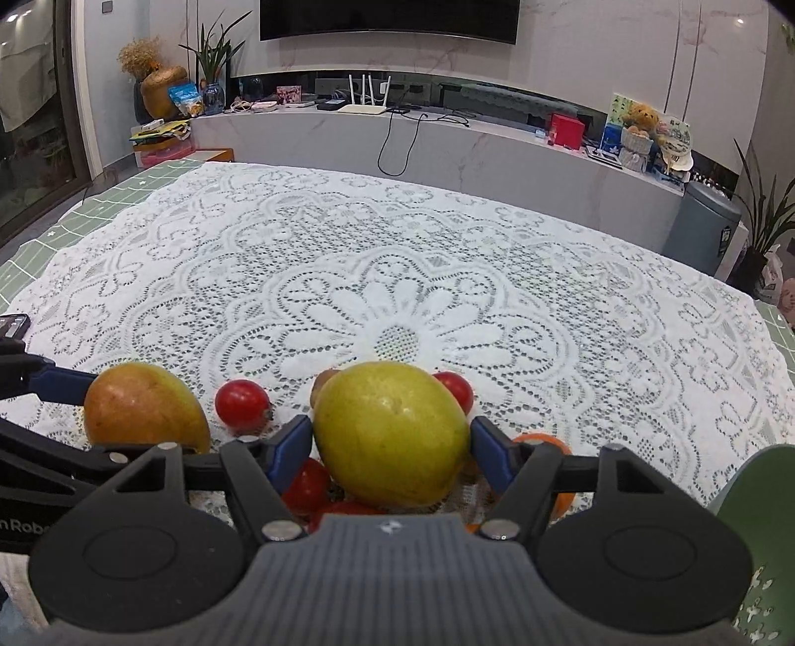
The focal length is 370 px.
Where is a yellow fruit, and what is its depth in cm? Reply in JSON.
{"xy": [390, 429], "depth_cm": 12.0}
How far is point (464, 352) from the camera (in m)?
0.244
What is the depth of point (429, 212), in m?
0.400
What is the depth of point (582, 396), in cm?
21.7
